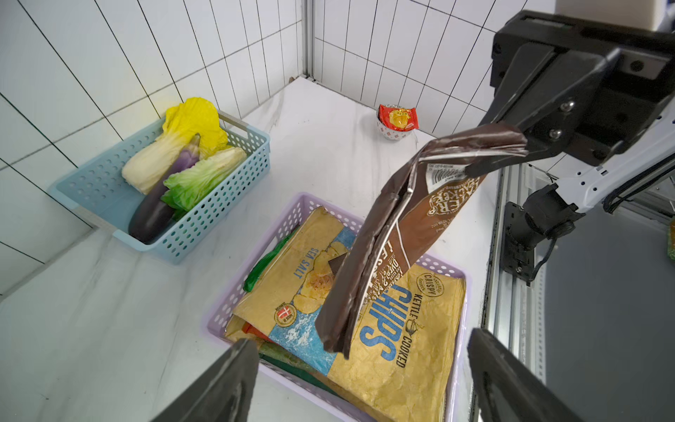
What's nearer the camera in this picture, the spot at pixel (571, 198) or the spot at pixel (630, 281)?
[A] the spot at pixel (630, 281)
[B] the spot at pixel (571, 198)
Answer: [B]
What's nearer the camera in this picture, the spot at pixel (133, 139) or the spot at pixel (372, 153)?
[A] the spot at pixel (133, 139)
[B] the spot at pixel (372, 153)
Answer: [A]
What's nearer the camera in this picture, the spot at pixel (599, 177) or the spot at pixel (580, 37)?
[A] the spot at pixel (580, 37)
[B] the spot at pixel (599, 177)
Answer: [A]
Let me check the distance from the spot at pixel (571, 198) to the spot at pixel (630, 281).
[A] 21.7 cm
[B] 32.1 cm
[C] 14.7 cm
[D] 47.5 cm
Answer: [B]
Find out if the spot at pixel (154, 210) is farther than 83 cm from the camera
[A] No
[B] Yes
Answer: [A]
